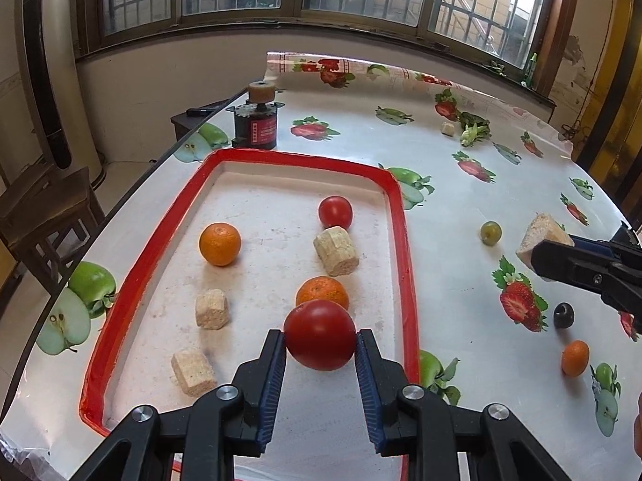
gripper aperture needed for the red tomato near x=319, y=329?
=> About 3.0 centimeters across.
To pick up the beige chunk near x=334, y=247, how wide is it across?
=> I'd say 2.8 centimeters.
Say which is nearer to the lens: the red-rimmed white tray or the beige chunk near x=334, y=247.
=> The beige chunk is nearer the lens.
